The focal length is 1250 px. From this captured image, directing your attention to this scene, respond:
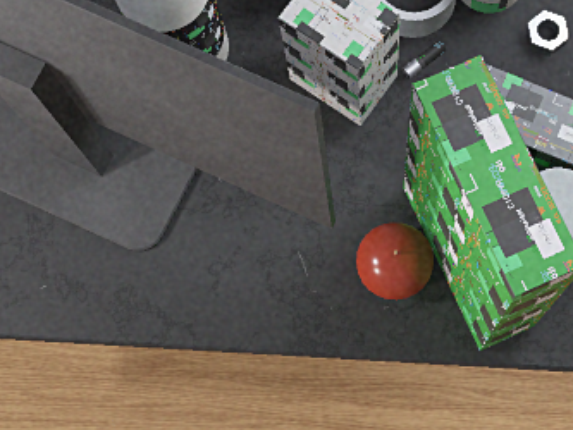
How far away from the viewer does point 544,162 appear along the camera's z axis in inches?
48.16

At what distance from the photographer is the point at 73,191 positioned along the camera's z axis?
4.227ft

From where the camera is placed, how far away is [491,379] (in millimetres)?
1867

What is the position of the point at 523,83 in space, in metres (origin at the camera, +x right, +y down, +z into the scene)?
(0.233, -0.130, 1.214)

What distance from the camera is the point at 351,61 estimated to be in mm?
1132

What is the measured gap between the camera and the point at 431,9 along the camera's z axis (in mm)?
1268

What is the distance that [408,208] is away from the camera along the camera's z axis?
127.1 cm

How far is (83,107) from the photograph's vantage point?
44.92 inches

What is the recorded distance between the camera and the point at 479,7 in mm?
1300

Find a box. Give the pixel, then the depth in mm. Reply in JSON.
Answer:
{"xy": [484, 203], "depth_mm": 941}
